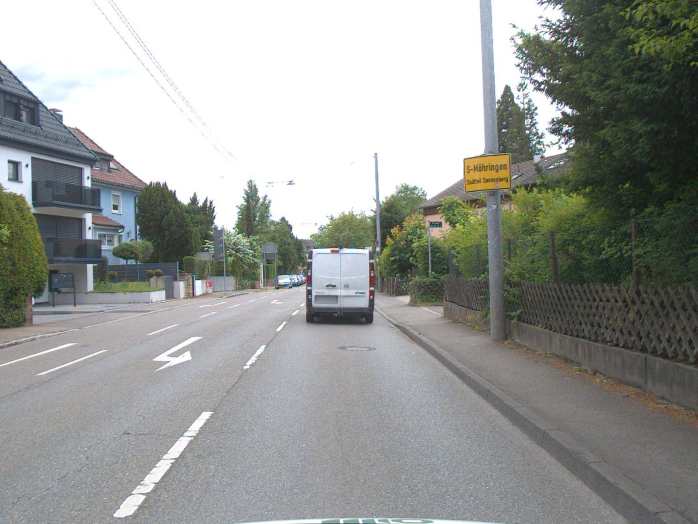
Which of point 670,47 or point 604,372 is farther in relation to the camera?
point 604,372

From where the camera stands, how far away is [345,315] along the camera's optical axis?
17983 millimetres

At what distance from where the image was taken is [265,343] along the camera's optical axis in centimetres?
1339

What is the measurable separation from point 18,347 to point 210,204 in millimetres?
62153

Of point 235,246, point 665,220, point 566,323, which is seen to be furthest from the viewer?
point 235,246

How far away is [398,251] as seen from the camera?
40.3m

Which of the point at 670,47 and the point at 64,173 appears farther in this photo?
the point at 64,173

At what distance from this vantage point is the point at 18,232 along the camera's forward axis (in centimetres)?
1893

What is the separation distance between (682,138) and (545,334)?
173 inches

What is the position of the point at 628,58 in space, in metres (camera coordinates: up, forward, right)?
(1.80, 6.56, 2.60)

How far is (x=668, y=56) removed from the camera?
5907 mm

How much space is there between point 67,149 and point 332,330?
83.9 ft

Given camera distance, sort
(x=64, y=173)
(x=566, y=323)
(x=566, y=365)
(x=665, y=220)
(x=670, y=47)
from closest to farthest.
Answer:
(x=670, y=47)
(x=665, y=220)
(x=566, y=365)
(x=566, y=323)
(x=64, y=173)

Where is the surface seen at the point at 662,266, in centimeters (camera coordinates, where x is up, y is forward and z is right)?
(-4, 731, 323)

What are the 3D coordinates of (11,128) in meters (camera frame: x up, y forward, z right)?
(5.95, 32.77, -15.83)

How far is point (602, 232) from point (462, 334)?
3.98 m

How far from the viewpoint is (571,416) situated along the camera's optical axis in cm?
651

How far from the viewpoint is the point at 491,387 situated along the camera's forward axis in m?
8.15

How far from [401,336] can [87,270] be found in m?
27.9

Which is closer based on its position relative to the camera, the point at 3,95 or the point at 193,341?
the point at 193,341

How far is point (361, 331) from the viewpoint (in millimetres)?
16272

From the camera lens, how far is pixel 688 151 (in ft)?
23.2

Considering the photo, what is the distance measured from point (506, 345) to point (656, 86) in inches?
249
